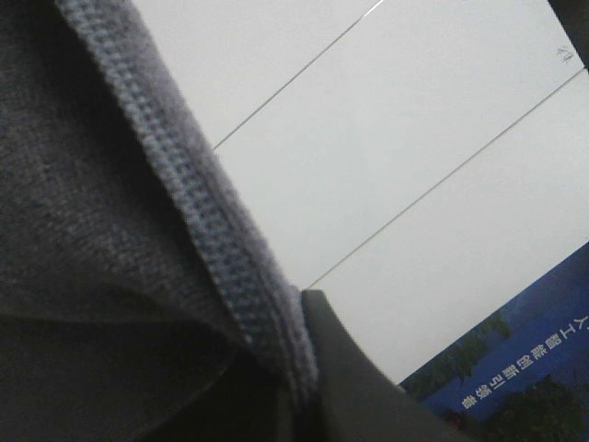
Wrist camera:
<question>What's the camera depth reading for the surface at 354,388 in mm?</question>
<answer>74 mm</answer>
<question>Estimate the distance from the camera to the surface at 551,108. Answer in mm.</question>
<answer>635 mm</answer>
<question>Is the surface at 238,16 at less than 850 mm from the camera? Yes or no?</question>
<answer>yes</answer>
